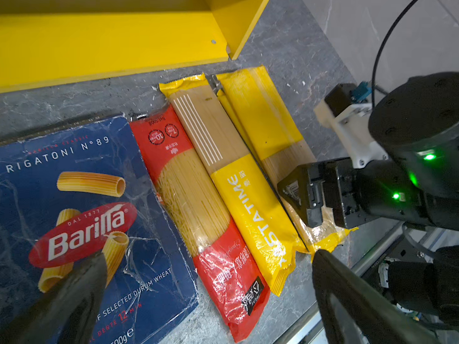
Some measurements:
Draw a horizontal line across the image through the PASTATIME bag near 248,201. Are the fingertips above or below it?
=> below
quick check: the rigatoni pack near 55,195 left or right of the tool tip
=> left
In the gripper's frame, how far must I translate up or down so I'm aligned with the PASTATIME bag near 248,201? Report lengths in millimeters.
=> 102 mm down
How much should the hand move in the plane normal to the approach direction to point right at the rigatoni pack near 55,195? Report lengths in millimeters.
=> 141 mm to the left, 36 mm down
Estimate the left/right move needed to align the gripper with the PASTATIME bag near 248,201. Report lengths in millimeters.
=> 55 mm to the right
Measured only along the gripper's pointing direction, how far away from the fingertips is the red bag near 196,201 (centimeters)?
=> 14.9 cm
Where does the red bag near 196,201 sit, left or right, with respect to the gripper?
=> left
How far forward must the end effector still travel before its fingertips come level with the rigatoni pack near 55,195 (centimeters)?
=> 9.6 cm
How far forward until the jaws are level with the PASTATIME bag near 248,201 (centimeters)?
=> 16.5 cm
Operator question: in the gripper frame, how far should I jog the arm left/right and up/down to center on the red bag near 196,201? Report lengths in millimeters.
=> 14 mm to the left, 88 mm down
